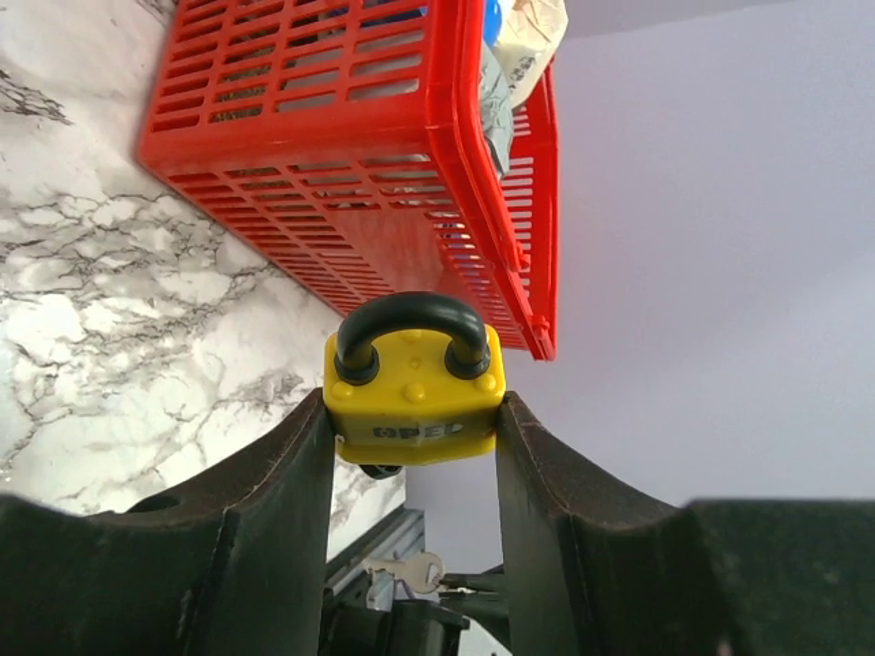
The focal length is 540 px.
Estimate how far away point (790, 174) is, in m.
0.717
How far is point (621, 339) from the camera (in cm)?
77.7
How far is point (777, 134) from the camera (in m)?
0.723
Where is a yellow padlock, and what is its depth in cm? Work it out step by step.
Position in the image: (414, 388)
Opposite edges: (324, 395), (502, 363)
Size in pixels = √((502 − 324)² + (395 − 363)²) = 181 px
Physical size ≈ 4.3 cm
Distance = focal length × physical size / size in pixels = 540 × 4.3 / 181 = 12.8 cm
